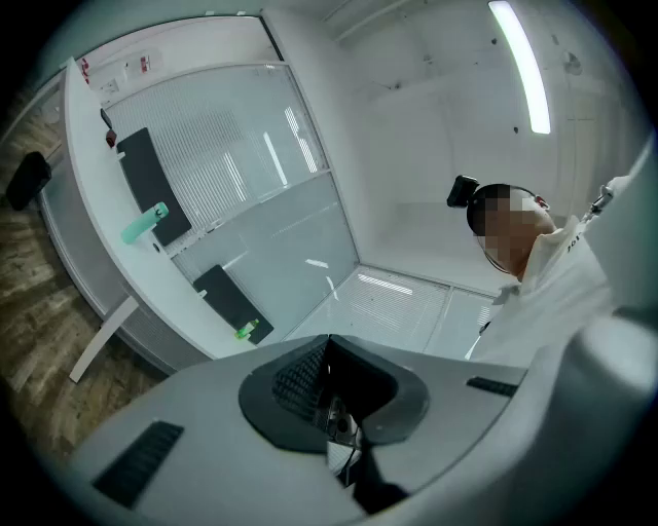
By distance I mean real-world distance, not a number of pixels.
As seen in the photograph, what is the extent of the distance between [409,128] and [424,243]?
1.521 metres

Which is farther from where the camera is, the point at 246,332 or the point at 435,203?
the point at 435,203

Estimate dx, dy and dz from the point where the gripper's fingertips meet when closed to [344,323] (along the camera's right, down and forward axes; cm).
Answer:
(15.5, 57.4, 137.9)

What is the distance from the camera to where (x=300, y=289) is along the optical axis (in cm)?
157.4

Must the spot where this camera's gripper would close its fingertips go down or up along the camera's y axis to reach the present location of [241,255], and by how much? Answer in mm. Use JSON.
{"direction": "up", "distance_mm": 96}

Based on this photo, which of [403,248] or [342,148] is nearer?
[342,148]

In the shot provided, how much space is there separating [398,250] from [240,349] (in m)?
2.170

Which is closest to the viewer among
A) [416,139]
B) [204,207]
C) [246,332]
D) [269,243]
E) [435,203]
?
[204,207]

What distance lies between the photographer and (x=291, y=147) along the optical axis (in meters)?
1.226

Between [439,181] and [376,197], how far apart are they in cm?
90.2

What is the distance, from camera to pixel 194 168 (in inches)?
30.73

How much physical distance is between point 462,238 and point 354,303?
175.3cm

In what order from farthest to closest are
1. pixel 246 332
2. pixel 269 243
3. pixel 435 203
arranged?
pixel 435 203, pixel 269 243, pixel 246 332

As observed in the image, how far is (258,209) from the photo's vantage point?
1158 millimetres

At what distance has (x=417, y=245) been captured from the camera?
6.506 feet

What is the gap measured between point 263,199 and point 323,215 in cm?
64.4

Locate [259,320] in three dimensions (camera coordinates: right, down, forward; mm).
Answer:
(-625, 538, 1288)

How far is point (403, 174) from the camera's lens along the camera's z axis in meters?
1.926

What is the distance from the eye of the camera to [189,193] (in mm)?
801

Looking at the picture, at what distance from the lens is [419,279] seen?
5.227 feet

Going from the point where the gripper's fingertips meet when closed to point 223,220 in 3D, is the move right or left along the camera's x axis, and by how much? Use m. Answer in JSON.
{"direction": "left", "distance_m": 0.776}

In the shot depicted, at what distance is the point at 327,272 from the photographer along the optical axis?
179.4 cm

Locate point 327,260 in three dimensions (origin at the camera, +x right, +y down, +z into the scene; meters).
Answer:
(-0.014, -0.004, 1.761)

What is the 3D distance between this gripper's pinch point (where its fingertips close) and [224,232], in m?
1.224

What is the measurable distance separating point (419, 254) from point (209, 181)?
2.302m

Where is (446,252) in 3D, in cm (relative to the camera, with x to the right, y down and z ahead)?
(160.1, -11.6, 181.2)

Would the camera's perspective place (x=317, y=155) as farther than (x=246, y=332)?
Yes
